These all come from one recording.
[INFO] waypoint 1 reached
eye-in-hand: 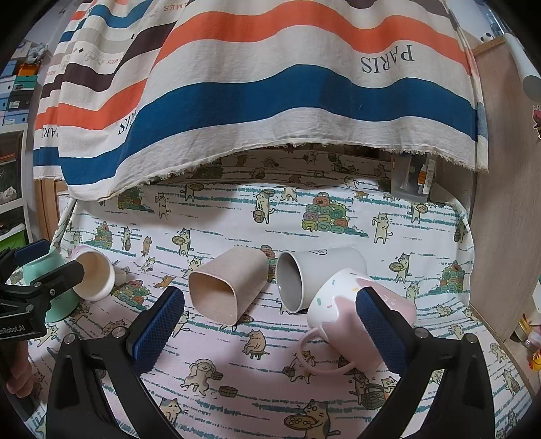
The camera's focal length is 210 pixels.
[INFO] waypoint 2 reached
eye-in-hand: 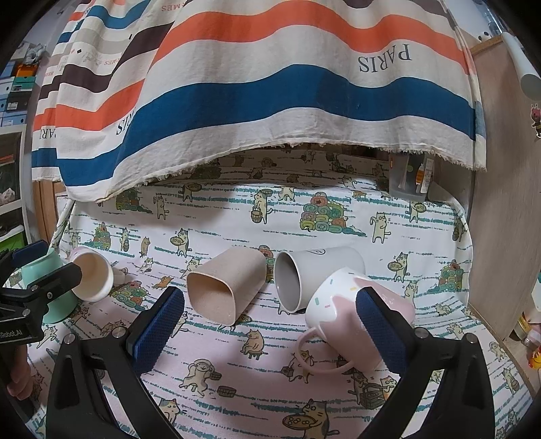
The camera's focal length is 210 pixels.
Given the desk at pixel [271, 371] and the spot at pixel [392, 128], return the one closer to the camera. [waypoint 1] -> The desk at pixel [271, 371].
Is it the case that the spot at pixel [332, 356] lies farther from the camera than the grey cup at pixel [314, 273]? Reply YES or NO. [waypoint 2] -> NO.
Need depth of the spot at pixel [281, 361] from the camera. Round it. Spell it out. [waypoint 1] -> Eighteen centimetres.
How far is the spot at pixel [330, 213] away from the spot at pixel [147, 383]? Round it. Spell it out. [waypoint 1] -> Thirty-three centimetres.
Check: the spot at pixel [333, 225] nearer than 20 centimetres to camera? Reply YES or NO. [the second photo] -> NO.
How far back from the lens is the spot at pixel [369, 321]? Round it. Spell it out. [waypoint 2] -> Nine centimetres.
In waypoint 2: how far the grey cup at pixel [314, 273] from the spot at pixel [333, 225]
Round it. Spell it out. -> Eleven centimetres.
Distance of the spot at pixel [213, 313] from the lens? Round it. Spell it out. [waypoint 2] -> Twenty-five centimetres.
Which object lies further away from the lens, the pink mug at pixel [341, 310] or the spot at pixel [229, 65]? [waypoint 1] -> The spot at pixel [229, 65].
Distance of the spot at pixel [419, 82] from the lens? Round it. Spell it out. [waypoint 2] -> Eighteen centimetres.
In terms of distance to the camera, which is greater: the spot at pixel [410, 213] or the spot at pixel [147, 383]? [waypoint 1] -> The spot at pixel [410, 213].
